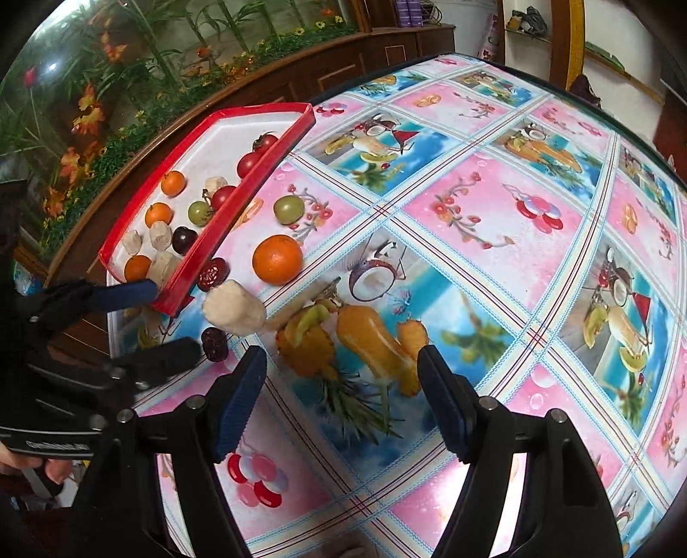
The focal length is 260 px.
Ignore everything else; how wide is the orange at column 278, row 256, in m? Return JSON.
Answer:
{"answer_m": 0.035}
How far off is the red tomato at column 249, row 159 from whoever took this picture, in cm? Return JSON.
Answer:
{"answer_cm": 23.5}
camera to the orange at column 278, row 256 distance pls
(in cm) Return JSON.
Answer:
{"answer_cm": 16.8}
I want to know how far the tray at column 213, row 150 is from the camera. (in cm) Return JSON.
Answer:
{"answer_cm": 31.9}
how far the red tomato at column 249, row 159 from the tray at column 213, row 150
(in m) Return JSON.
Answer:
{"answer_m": 0.143}
